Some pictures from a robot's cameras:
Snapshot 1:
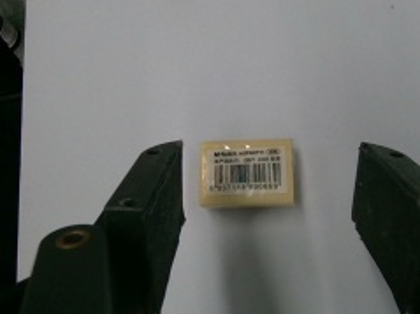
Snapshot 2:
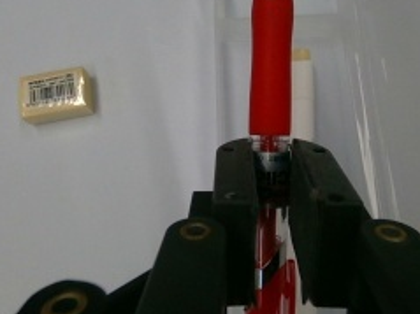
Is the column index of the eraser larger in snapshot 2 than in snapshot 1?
no
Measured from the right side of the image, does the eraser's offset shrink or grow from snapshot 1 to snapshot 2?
grow
